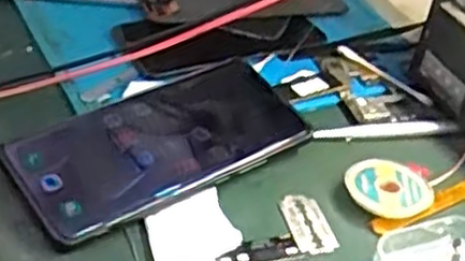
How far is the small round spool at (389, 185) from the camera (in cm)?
42.2
